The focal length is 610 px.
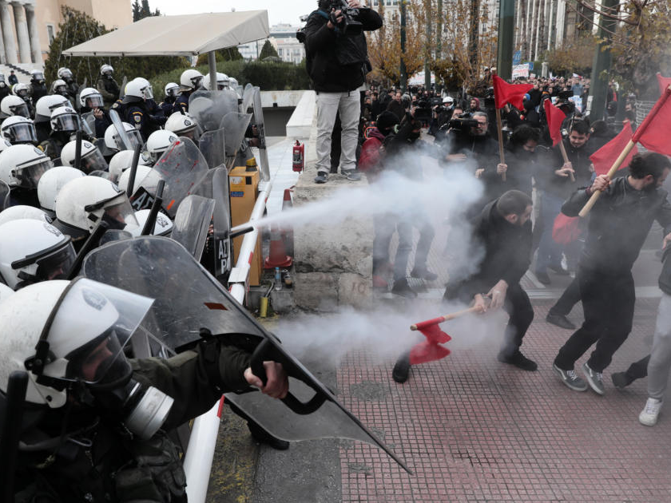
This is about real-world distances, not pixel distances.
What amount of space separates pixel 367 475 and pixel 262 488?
670mm

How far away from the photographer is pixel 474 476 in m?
3.81

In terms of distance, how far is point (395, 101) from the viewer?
542 inches

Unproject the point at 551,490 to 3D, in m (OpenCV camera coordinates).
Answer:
(1.31, 1.45, 3.67)

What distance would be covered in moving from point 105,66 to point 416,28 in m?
16.9

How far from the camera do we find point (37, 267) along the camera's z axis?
9.32 feet

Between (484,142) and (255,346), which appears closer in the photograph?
(255,346)

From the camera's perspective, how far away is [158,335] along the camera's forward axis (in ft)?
7.37

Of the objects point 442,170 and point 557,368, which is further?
point 442,170

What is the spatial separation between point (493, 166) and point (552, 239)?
1.26m

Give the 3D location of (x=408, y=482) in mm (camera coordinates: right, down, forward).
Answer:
(456, 1446, 3768)

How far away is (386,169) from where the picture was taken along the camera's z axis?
7151 millimetres

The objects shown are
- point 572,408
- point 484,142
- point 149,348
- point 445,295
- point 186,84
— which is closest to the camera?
point 149,348

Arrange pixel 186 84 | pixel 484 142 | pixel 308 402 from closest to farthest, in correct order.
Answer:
pixel 308 402
pixel 484 142
pixel 186 84

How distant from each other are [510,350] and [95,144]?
198 inches

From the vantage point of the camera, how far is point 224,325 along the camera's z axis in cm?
210

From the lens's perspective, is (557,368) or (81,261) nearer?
(81,261)

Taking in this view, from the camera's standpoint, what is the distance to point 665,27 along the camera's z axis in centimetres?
803

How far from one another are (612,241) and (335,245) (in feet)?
7.97

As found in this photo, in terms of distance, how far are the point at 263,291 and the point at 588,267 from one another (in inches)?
120

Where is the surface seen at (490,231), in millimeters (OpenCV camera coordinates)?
(1265, -163, 4999)

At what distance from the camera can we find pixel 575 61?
121ft

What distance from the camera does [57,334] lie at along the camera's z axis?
1.60 metres
